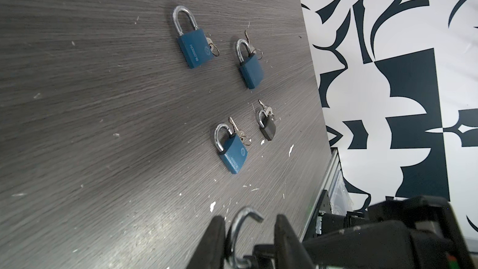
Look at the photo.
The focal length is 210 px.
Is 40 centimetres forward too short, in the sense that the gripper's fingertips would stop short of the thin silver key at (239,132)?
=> nope
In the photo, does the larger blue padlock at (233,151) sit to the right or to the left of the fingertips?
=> left
